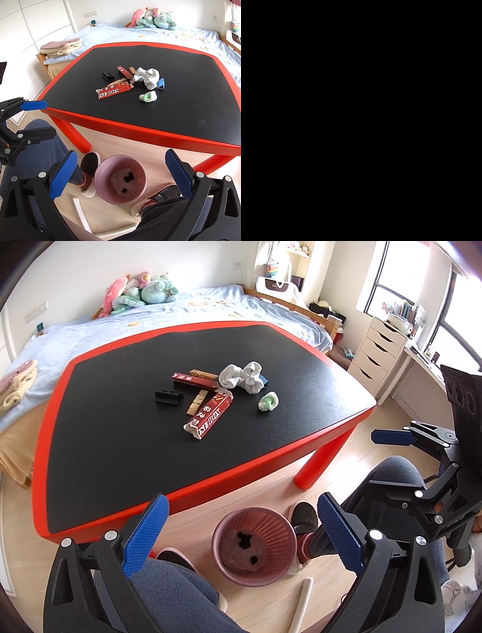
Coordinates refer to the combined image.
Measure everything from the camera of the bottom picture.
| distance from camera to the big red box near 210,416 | 23.7cm |
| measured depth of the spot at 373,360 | 114.6cm |
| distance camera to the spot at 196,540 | 55.5cm |
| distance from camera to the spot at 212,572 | 49.9cm |
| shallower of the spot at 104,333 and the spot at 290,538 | The spot at 290,538 |
